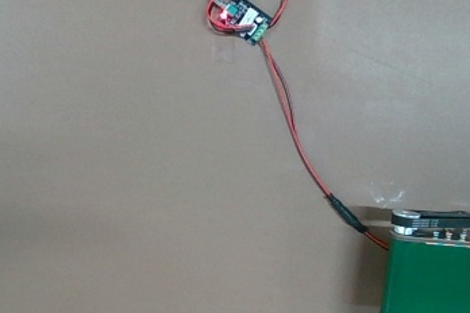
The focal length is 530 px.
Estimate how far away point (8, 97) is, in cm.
57.3
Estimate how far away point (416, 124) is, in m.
0.586
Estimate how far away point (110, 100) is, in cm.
57.6
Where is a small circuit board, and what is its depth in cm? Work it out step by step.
Position in the image: (238, 14)
Edge pixels: (226, 4), (263, 33)
Apparent size = √((263 - 226)² + (33 - 4)²) = 47 px
True size ≈ 5.0 cm
Depth = focal length × true size / apparent size = 530 × 5.0 / 47 = 56.4 cm
